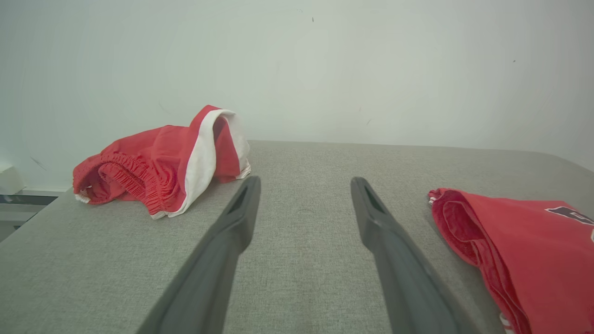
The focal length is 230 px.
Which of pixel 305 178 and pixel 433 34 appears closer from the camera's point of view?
pixel 305 178

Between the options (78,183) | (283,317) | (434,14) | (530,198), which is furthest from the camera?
(434,14)

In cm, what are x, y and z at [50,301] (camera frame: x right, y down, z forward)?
(-21.7, 12.6, 18.5)

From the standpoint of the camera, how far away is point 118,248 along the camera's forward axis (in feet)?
0.764

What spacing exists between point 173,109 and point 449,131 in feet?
2.679

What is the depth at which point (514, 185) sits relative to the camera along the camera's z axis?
35.1cm

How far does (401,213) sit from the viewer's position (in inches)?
11.09

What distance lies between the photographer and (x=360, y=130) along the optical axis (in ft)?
2.221

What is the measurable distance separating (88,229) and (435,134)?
2.664 feet

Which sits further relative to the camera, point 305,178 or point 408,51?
point 408,51

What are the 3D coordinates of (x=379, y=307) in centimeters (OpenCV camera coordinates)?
(7.1, 12.6, 18.9)

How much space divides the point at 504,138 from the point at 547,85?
0.186 metres

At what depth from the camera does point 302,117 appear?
2.141 ft

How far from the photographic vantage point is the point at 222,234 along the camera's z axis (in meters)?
0.074

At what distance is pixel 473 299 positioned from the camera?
195mm

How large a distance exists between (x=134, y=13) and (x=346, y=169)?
0.618 m

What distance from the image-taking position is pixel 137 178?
0.296m

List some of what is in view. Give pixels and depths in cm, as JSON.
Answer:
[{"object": "folded red jersey", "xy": [520, 250], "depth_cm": 19.2}]
